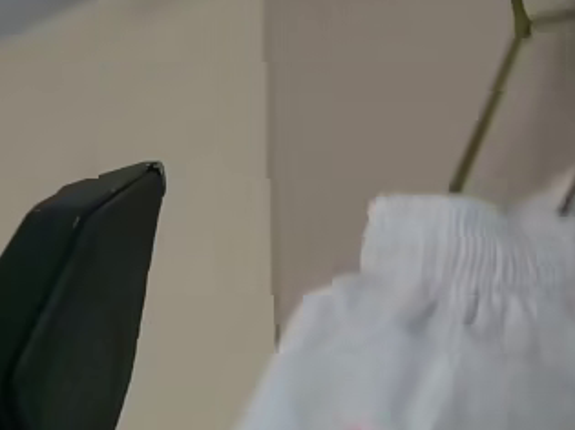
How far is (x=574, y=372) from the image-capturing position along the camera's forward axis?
311mm

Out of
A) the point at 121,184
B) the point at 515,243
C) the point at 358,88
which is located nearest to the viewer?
the point at 121,184

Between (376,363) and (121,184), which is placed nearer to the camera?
(121,184)

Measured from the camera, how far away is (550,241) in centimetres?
34.5

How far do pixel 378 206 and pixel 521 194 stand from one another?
0.08 metres

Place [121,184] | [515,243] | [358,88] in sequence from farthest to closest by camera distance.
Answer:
[358,88] → [515,243] → [121,184]

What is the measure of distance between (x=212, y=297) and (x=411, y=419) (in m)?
0.16

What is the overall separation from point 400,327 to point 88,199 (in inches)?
11.68

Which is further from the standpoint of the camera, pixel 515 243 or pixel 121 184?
pixel 515 243

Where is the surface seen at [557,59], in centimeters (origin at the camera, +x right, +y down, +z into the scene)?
(15.9, -9.2, 40.9)

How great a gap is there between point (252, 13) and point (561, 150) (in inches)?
12.09

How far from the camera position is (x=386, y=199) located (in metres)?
0.40

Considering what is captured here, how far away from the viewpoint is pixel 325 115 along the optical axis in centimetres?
48.5

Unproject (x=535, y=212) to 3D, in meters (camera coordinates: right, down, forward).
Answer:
(0.125, -0.001, 0.357)

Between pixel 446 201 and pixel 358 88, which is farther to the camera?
pixel 358 88

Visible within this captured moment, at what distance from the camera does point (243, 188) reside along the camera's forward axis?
1.597 ft

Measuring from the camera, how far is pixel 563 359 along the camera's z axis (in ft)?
1.04

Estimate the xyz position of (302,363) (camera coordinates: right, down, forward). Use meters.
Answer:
(0.008, 0.077, 0.385)

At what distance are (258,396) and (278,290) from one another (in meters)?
0.06

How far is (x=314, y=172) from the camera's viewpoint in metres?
0.46

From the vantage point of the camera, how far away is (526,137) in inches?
15.49

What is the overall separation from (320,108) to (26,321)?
435 millimetres

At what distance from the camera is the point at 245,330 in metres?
0.42
